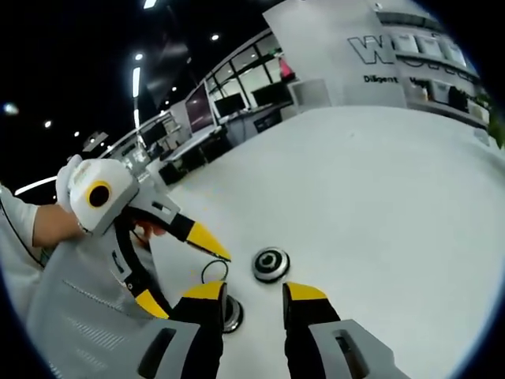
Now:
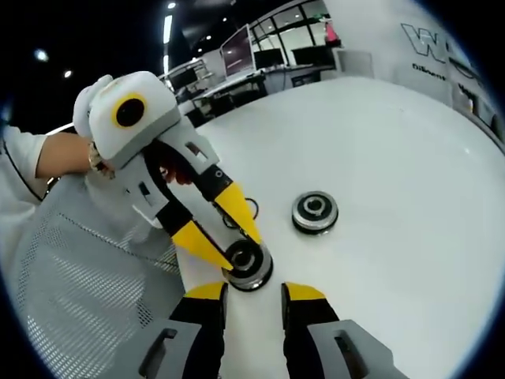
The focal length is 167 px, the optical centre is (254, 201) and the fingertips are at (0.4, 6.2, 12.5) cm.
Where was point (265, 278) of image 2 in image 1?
[237, 321]
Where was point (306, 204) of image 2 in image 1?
[261, 261]
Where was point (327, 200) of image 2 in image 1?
[278, 254]
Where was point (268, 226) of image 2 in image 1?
[236, 281]
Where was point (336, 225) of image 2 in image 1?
[291, 268]
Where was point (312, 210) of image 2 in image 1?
[267, 264]
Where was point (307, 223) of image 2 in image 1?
[265, 275]
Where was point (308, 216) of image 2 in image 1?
[264, 270]
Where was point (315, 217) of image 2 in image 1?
[270, 269]
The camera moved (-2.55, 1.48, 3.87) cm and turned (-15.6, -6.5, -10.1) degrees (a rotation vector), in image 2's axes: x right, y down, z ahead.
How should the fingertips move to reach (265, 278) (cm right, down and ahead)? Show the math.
In image 1: (237, 321)
Lens distortion: too large to triangulate
Depth by eye ≈ 11.9 cm
Right of the camera ≈ 0.9 cm
Down from the camera ≈ 5.9 cm
Offset = (right, down, depth) − fingertips = (0.9, 5.9, 11.9) − (0.4, 6.2, 12.5) = (0.5, -0.3, -0.6) cm
Would the fingertips close on that exact spot? yes
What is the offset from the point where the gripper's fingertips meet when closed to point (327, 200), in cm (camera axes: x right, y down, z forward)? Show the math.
In image 1: (278, 254)
Lens distortion: too large to triangulate
Depth by eye ≈ 13.9 cm
Right of the camera ≈ 6.6 cm
Down from the camera ≈ -0.1 cm
Offset = (right, down, depth) − fingertips = (6.6, -0.1, 13.9) − (0.4, 6.2, 12.5) = (6.2, -6.3, 1.4) cm
Would the fingertips close on that exact spot? no
